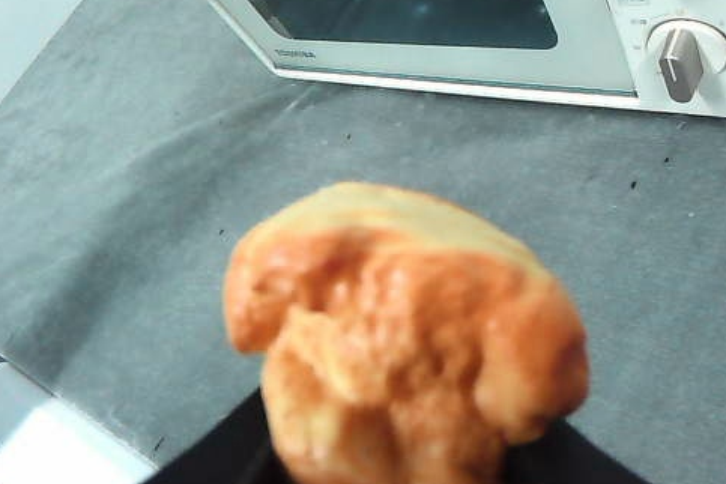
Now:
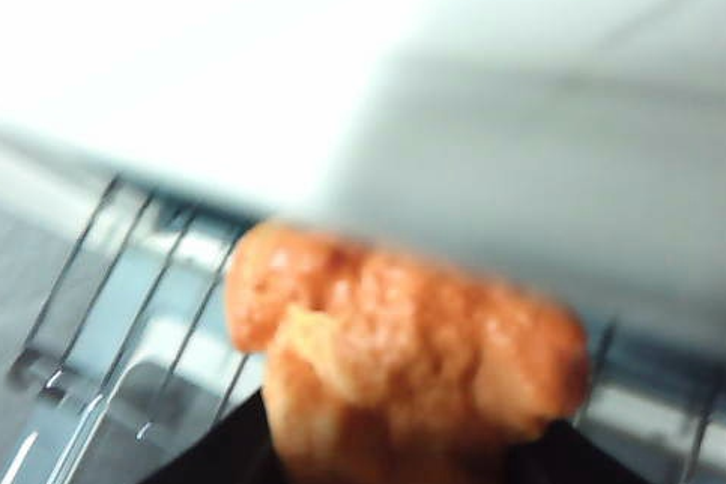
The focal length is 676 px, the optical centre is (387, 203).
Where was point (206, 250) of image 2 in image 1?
[319, 46]
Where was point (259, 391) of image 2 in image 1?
on the gripper
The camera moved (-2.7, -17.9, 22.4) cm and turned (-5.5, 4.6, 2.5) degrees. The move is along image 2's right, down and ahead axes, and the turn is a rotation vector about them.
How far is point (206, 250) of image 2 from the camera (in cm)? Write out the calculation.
In image 1: (319, 46)
Lens distortion: small
Without the rotation = (319, 46) rotated by (5.5, -4.6, -2.5) degrees = (252, -22)
Shift in y = -22 - 250 = -272 px
Pixels from centre = -22 - 203 = -225 px
Depth = (focal length * move down - pixels from centre * move ahead) / shift = (676 * (-17.9) - (-225) * 22.4) / (-272) = (-12100.4 - (-5040)) / (-272) = -7060.4 / (-272) = 26.0 cm
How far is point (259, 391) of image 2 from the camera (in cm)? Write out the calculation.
In image 1: it moves with the camera, so can't triangulate
Estimated depth ≈ 10.3 cm
